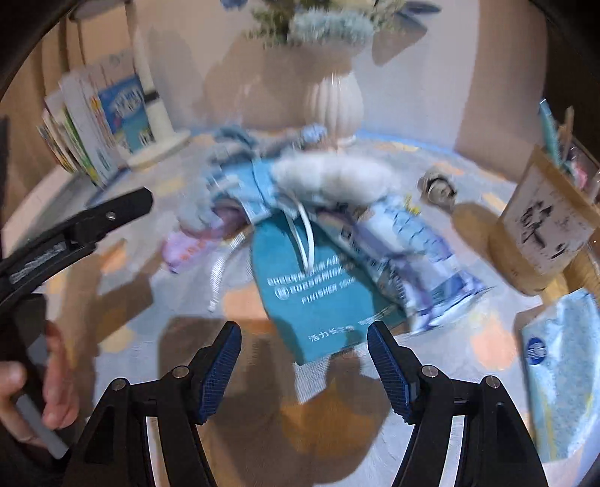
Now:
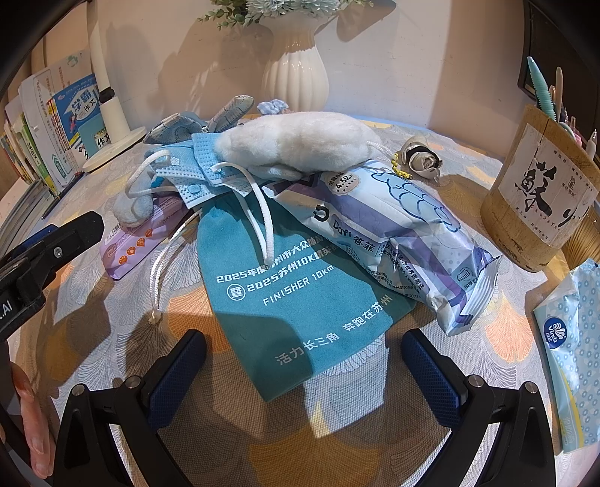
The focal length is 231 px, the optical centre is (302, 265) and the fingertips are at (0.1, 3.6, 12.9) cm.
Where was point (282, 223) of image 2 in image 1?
[318, 238]
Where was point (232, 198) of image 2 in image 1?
[281, 216]
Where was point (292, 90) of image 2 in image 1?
[331, 110]
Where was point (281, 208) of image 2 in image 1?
[319, 227]
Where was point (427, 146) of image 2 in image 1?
[446, 175]
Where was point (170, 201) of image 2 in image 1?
[228, 213]
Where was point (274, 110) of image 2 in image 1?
[315, 137]
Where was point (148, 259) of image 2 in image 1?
[207, 258]
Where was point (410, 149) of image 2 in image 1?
[430, 179]
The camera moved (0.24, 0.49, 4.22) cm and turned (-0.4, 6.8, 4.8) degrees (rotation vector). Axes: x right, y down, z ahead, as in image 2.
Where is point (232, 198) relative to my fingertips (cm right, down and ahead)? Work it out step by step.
Match in image 1: (281, 216)
Lens distortion: too large to triangulate
Depth ~ 13.6 cm
Right of the camera ~ -4.4 cm
Down from the camera ~ -4.2 cm
Offset = (right, down, depth) - fingertips = (-4.4, -4.2, 13.6) - (0.1, 3.6, 12.9) = (-4.5, -7.8, 0.7) cm
If I closed now, would that point be between the fingertips? no
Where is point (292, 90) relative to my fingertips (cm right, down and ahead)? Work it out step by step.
Match in image 1: (331, 110)
Lens distortion: too large to triangulate
Depth ~ 22.4 cm
Right of the camera ~ -1.2 cm
Down from the camera ~ -21.4 cm
Offset = (right, down, depth) - fingertips = (-1.2, -21.4, 22.4) - (0.1, 3.6, 12.9) = (-1.3, -25.0, 9.5) cm
If I closed now, would that point be between the fingertips? no
